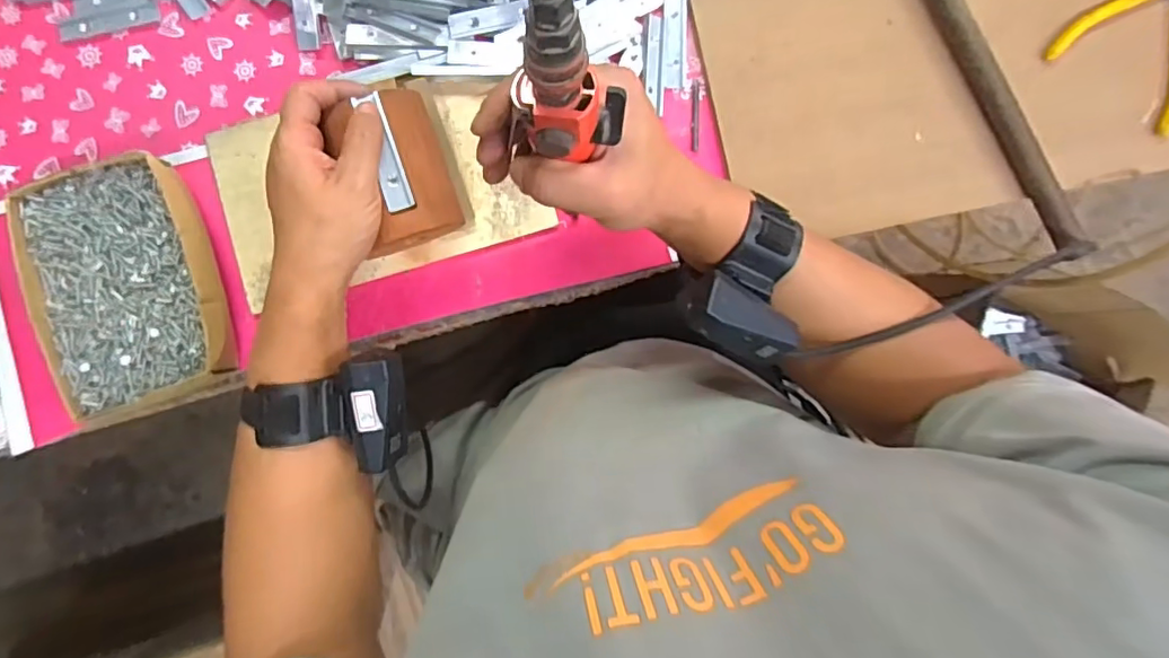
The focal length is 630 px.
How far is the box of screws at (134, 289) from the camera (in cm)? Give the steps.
Opposite edges: (85, 164), (156, 410)
Physical size: about 18.7 cm
Size in pixels = sqrt((156 - 85)^2 + (410 - 164)^2) = 256 px
Depth = focal length * physical size / size in pixels = 630 * 18.7 / 256 = 46.0 cm
